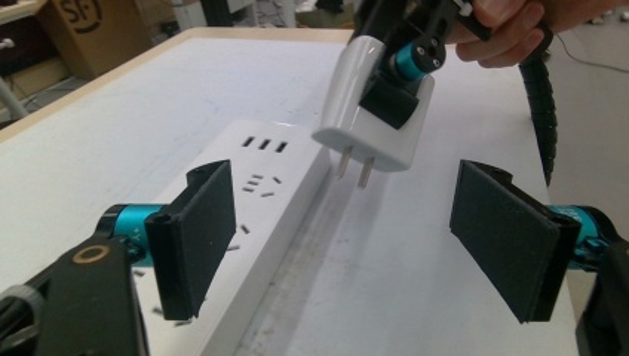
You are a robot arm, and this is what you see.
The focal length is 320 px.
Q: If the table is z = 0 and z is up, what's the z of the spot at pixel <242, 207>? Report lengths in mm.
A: 29
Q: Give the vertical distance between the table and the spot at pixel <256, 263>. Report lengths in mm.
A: 26
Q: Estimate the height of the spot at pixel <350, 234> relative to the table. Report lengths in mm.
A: 0
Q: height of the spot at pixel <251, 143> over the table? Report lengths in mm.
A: 30
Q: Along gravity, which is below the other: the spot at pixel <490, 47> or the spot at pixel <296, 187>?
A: spot at pixel <296, 187>
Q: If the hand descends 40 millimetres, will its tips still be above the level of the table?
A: yes
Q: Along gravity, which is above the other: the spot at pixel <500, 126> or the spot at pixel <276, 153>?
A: spot at pixel <276, 153>
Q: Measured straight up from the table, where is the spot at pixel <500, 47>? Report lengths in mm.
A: 84
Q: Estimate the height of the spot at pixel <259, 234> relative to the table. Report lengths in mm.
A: 29
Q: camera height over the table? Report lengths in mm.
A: 167
